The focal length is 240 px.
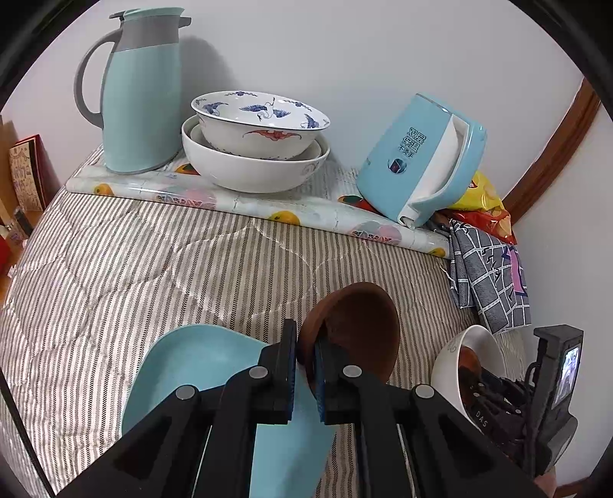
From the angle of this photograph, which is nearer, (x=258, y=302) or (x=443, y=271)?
(x=258, y=302)

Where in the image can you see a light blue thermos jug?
(142,88)

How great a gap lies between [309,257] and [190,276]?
0.431 feet

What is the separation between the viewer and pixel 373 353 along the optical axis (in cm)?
12.8

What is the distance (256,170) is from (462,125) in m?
0.255

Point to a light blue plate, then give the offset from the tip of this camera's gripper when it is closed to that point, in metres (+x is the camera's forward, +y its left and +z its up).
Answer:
[215,368], offset (0.027, 0.066, -0.042)

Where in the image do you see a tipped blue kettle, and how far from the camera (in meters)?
(422, 157), 0.265 meters

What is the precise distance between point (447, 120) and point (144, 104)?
1.256 feet

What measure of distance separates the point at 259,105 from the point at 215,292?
0.293 meters

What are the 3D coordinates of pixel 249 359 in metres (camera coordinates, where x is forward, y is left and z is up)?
(0.159, 0.039, -0.068)

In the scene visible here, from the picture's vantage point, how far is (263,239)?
0.860ft

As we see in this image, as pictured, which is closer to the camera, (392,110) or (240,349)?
(240,349)

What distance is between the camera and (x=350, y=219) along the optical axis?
289 millimetres

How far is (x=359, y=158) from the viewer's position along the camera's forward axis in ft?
1.350

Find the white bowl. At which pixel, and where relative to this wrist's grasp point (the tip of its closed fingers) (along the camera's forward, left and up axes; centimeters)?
(452, 356), offset (5.5, -14.8, -5.4)

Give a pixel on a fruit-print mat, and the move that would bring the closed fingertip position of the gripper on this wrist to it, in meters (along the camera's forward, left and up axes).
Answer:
(245, 203), offset (0.128, 0.065, 0.107)

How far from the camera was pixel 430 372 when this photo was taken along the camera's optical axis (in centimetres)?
23.1

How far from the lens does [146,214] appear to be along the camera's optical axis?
0.759 feet

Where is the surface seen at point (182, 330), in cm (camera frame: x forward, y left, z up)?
(14.5, 8.4, -4.5)

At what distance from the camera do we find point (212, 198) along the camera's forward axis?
24.8 cm

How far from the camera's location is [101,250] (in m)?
0.189

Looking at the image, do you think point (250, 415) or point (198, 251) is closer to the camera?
point (250, 415)

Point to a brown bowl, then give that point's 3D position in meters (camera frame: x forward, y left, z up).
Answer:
(360, 326), at (0.134, -0.034, -0.035)
